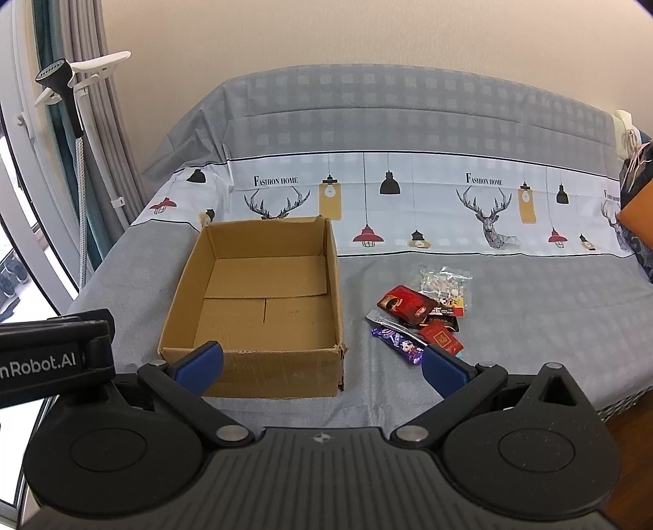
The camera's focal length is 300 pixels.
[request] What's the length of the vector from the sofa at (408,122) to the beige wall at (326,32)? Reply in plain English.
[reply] approx 39.5 cm
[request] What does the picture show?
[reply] A robot gripper faces an open cardboard box and a small pile of colourful packets on a covered sofa.
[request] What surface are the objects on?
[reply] A sofa with a grey printed cover
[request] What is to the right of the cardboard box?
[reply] A small pile of colourful packets is to the right of the box.
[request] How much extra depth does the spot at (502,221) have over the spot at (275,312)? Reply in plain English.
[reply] The spot at (502,221) sits 19.4 cm further back.
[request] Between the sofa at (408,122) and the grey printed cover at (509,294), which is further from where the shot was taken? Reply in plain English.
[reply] The sofa lies farther out.
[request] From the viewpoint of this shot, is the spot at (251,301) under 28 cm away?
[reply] No.
